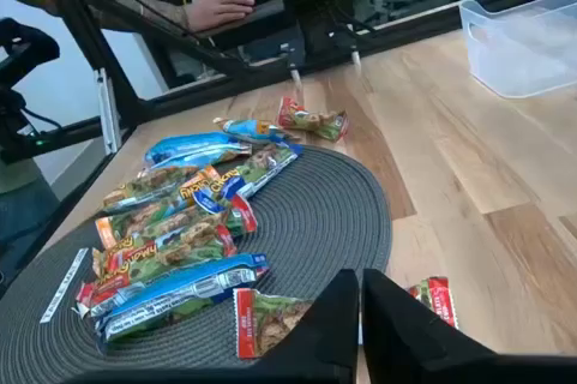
jaws-to-white bin seen at (523,42) translation (inches; positive means left and up and forward):
(-7.4, 3.3, 12.7)
